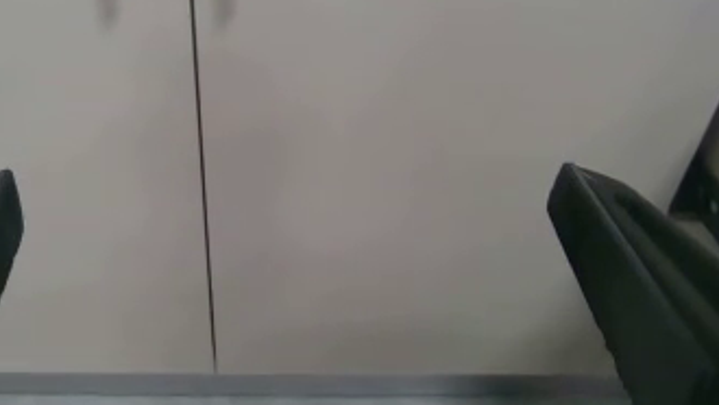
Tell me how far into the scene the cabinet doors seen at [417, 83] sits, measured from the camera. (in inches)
23.0
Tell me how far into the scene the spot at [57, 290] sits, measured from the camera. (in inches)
26.6
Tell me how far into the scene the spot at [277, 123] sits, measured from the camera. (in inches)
23.2
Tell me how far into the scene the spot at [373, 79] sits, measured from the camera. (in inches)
22.7
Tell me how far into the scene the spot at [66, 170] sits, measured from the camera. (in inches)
23.1
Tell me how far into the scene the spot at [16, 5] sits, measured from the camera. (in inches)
19.3
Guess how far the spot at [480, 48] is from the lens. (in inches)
22.5
